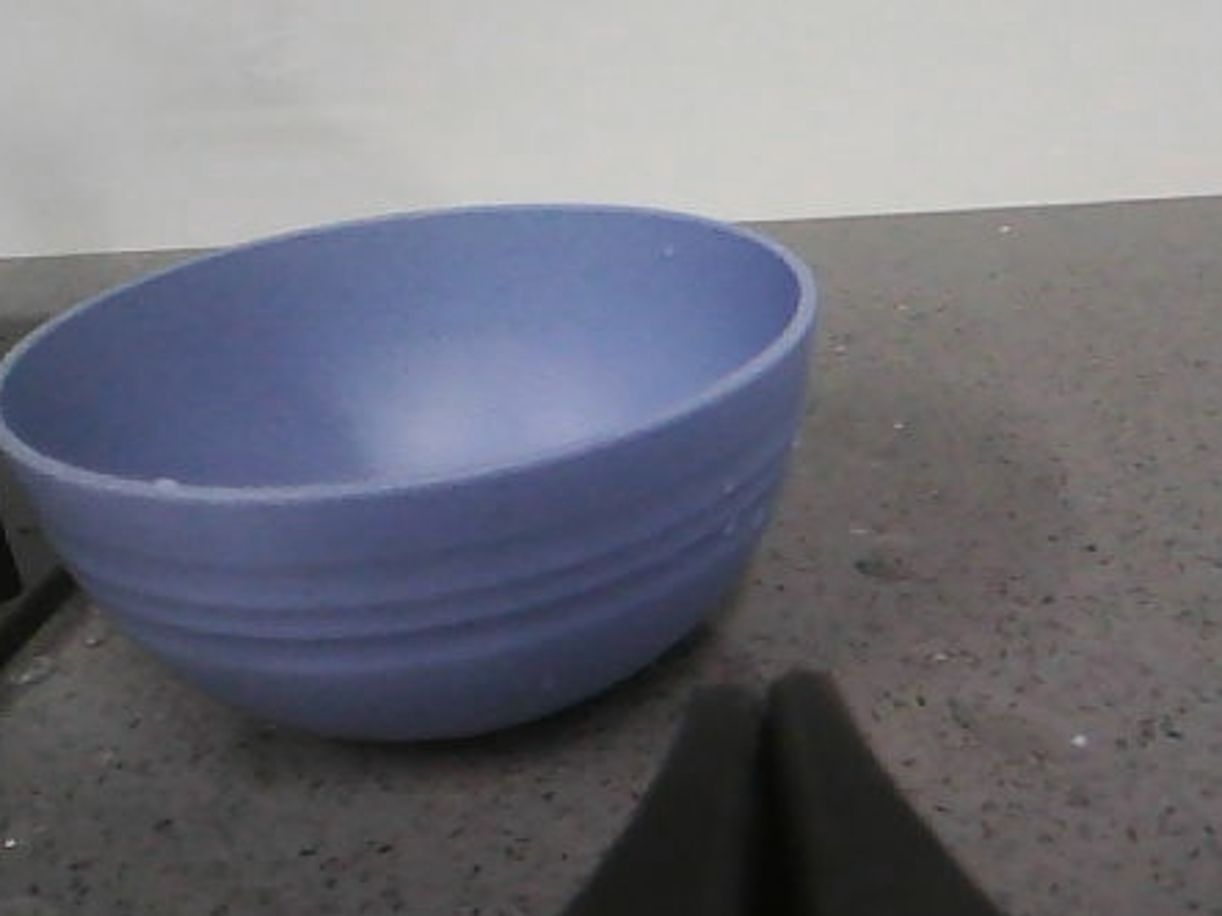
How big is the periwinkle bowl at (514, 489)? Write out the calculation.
Real size ≈ 12.1 cm
Edges: (47, 534), (799, 418)
Apparent size = √((799 − 47)² + (534 − 418)²) = 761 px
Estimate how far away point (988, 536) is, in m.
0.313
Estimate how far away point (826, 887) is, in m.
0.081
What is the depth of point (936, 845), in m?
0.087
